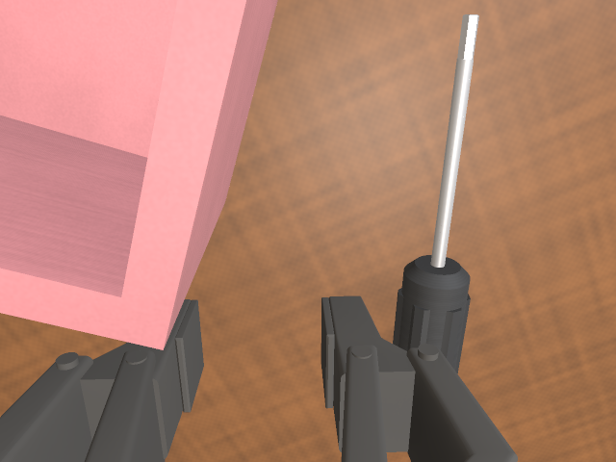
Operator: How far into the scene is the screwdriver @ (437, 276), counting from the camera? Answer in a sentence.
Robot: I'd say 13.1 centimetres.
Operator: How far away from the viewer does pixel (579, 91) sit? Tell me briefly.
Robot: Close to 13.0 centimetres.
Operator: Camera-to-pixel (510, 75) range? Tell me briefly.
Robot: Approximately 12.8 centimetres.
